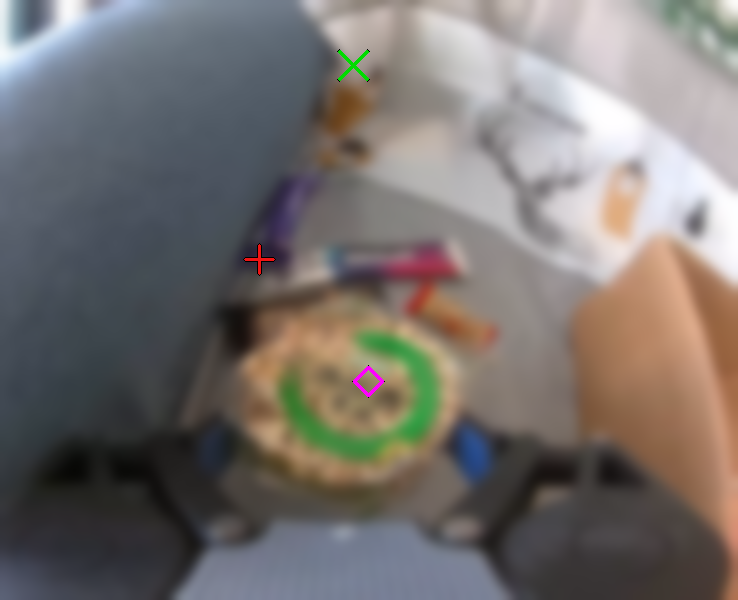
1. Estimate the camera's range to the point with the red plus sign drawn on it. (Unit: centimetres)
27.8 centimetres
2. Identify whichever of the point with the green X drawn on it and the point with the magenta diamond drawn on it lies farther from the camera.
The point with the green X drawn on it
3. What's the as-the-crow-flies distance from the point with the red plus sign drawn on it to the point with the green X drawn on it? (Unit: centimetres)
20.9 centimetres
